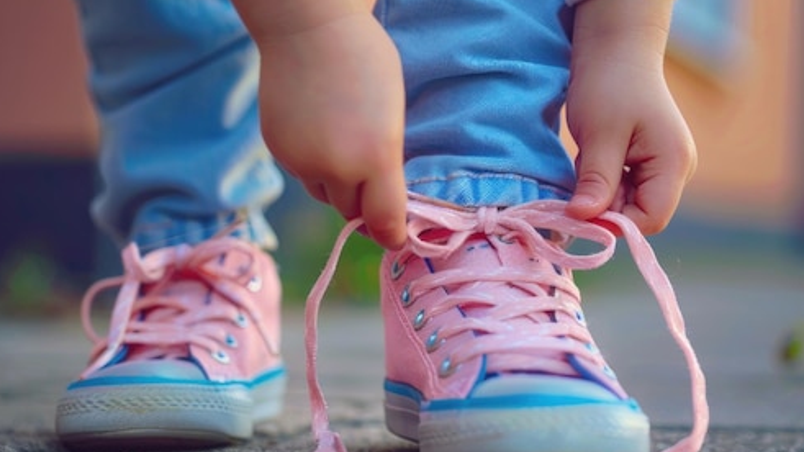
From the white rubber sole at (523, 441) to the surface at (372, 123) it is 11.0 cm.
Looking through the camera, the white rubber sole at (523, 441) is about 59.7 cm away.
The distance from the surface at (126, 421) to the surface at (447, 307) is 12.0 cm.
